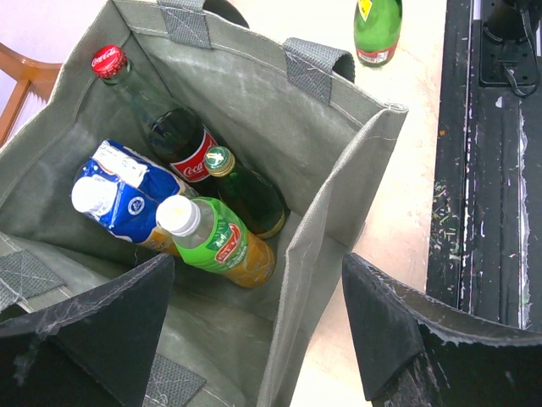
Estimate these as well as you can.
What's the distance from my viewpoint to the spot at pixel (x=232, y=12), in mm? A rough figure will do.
271
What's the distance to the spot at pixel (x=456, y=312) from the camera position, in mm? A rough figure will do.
85
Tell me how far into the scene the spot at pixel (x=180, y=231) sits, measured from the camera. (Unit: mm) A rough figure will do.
260
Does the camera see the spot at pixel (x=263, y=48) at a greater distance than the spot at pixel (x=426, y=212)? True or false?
false
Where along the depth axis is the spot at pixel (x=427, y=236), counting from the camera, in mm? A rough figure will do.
424
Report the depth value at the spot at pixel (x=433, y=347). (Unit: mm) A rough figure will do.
67
